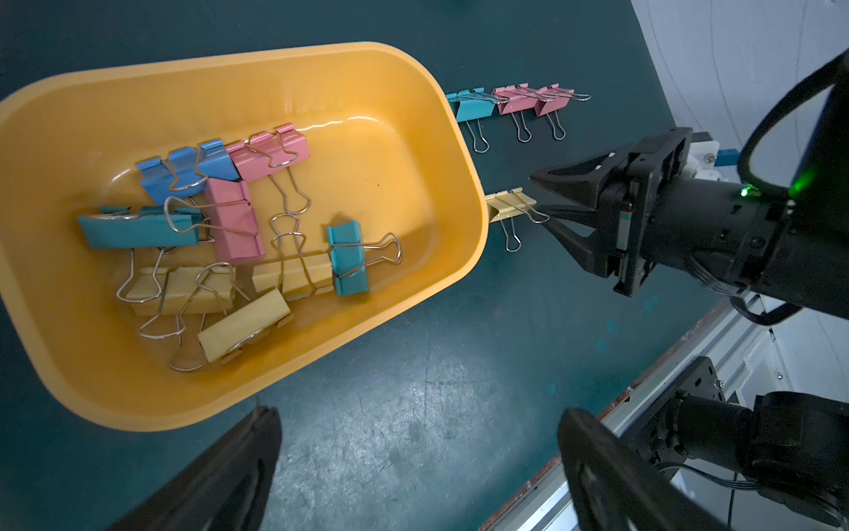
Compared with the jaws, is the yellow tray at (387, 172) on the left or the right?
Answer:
left
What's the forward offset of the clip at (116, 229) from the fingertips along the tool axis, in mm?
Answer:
91mm
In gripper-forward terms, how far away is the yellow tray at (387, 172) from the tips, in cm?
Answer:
20cm
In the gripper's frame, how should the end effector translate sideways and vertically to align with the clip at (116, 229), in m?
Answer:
0.17m left / 0.03m up
